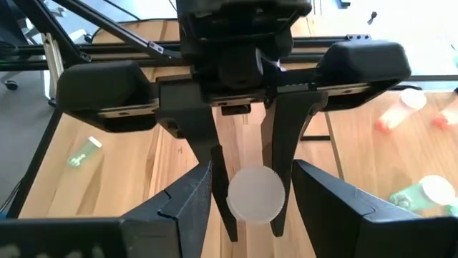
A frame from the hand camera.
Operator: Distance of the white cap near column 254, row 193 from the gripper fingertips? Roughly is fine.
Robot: About 1 cm.
